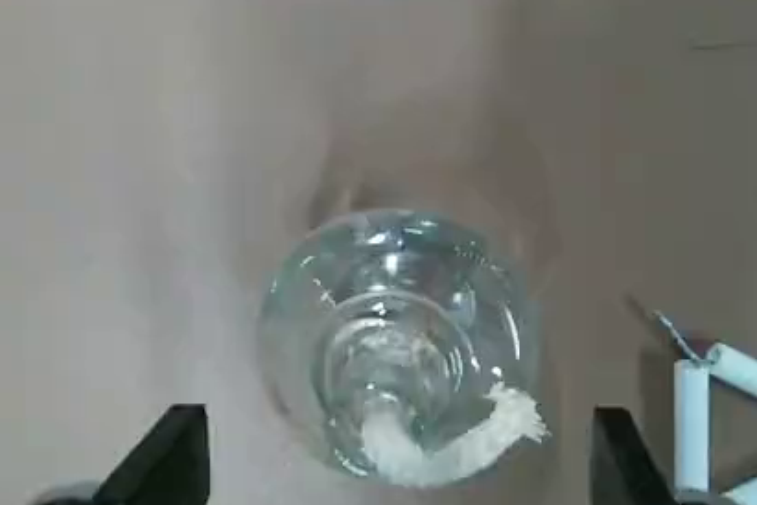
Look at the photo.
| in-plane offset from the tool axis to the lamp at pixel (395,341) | left 0.6 cm and up 0.3 cm |
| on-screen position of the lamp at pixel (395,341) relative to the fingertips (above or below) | above |
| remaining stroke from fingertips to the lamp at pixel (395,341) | 4.6 cm |
